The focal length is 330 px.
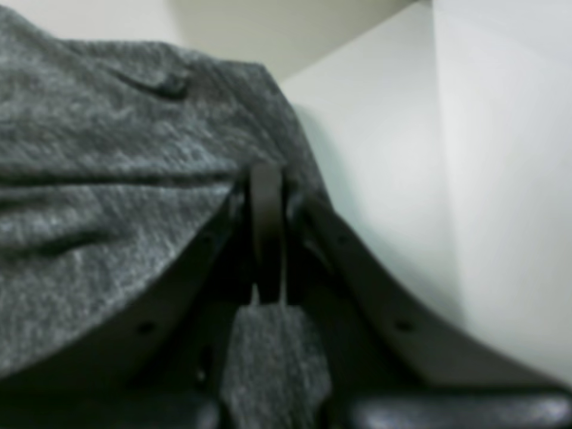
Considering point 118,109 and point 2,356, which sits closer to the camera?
point 2,356

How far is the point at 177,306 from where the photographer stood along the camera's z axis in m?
0.062

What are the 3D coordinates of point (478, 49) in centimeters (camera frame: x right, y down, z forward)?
(13.0, -11.2, 22.3)

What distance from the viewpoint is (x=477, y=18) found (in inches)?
9.40

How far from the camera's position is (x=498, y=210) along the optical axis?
16.7cm

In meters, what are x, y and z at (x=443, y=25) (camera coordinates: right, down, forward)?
(0.108, -0.130, 0.227)

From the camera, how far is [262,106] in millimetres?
149

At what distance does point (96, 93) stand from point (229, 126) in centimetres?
6.3

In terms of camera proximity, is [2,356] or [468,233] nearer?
[2,356]

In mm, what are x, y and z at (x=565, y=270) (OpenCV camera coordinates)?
(134, 27, 158)

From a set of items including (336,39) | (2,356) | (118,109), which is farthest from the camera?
(336,39)

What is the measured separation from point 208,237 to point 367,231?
8.7 cm

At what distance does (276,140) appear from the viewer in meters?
0.148

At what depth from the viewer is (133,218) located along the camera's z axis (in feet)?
0.419

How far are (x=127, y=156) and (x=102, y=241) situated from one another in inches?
1.50

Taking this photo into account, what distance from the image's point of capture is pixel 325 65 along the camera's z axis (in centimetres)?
19.1

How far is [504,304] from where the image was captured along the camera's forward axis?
0.478 ft

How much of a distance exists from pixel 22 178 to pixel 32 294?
0.156 ft

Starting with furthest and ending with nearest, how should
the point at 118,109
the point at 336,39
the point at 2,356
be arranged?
1. the point at 336,39
2. the point at 118,109
3. the point at 2,356

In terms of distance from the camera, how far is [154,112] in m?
0.148

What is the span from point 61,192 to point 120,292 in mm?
48

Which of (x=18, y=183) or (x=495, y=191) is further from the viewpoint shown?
(x=495, y=191)

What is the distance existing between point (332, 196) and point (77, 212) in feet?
0.351
